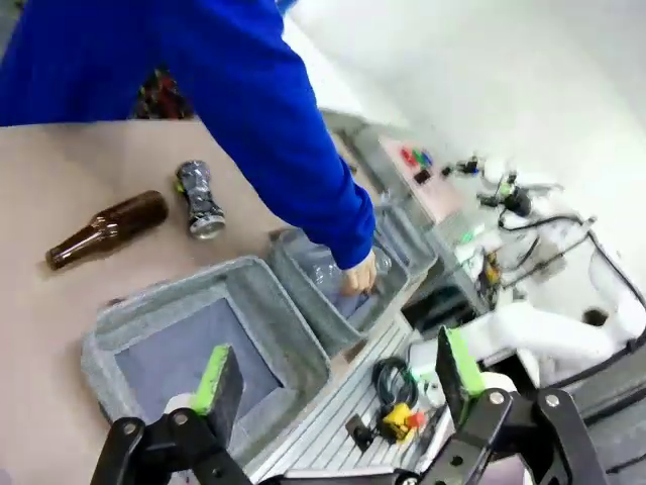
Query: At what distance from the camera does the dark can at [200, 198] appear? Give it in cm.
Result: roughly 56.0 centimeters
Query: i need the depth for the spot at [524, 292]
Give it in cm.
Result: roughly 290.1 centimeters
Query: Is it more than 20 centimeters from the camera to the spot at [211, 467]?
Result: no
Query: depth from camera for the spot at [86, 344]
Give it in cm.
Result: roughly 30.4 centimeters
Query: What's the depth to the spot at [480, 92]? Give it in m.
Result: roughly 3.191 meters
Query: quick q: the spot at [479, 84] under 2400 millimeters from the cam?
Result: no
